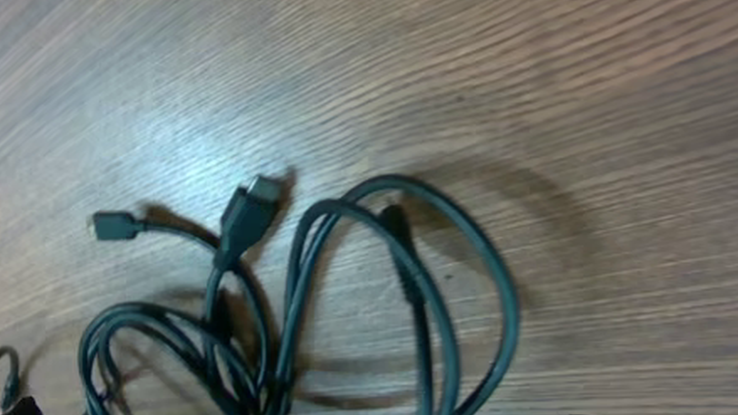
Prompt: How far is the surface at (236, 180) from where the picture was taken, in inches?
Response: Depth: 10.2 in.

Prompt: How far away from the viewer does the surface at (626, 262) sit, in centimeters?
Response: Maybe 20.0 cm.

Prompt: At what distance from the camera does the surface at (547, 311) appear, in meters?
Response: 0.213 m or so.

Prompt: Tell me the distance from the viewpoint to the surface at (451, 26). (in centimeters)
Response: 21.0 cm from the camera.

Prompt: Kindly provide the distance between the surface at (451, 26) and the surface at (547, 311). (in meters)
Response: That's roughly 0.113 m.

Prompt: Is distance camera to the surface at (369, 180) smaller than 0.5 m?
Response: yes

